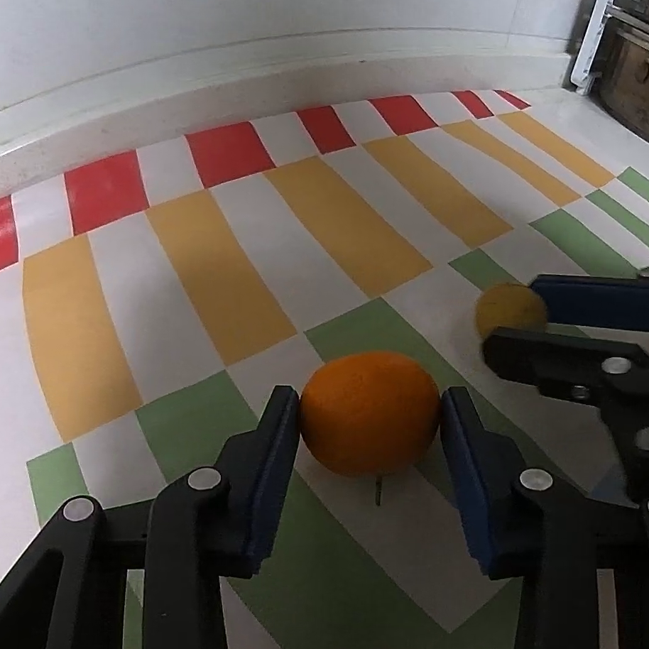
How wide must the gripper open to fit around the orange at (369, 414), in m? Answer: 0.04m
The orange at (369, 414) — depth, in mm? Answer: Roughly 105mm from the viewpoint.
